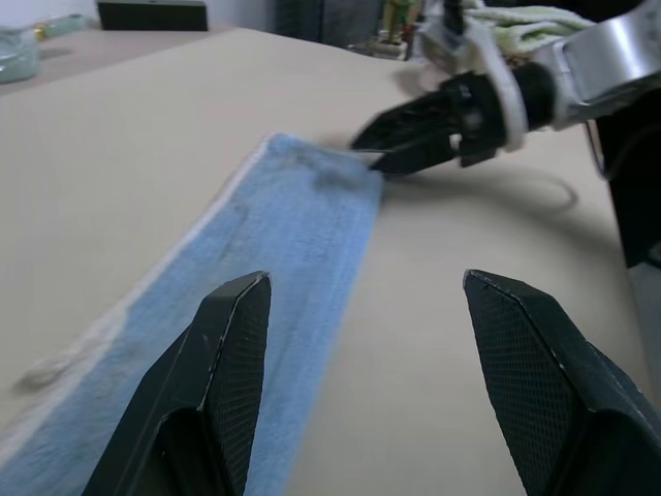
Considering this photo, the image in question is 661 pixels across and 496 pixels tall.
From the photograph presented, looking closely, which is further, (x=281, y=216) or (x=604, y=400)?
(x=281, y=216)

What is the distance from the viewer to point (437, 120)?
290 mm

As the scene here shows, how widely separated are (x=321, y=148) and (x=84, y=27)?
56.1 centimetres

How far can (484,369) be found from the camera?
94mm

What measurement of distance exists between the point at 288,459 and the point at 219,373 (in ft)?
0.36

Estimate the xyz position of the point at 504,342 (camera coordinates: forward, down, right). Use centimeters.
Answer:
(8.2, 1.9, 3.5)

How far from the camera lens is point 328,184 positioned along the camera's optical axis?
1.029 feet

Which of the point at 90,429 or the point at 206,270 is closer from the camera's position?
the point at 90,429

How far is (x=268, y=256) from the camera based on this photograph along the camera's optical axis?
0.792 feet

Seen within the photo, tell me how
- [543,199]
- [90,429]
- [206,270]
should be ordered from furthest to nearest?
[543,199], [206,270], [90,429]

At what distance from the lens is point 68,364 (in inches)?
6.98

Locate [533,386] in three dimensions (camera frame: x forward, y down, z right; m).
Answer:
(0.070, 0.024, 0.035)

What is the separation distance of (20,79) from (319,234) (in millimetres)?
420

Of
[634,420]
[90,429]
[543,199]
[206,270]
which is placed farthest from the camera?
[543,199]

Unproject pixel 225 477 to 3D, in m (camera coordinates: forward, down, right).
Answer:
(0.065, 0.037, -0.017)

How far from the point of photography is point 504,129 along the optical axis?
0.28 metres

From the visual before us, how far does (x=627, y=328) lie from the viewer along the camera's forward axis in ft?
0.78

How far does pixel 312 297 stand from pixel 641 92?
0.839ft

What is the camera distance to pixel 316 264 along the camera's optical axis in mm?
241

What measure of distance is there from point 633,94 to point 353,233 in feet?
0.68

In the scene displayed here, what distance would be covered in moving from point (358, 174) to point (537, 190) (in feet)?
0.51

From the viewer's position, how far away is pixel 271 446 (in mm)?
158

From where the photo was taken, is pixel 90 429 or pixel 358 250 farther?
pixel 358 250
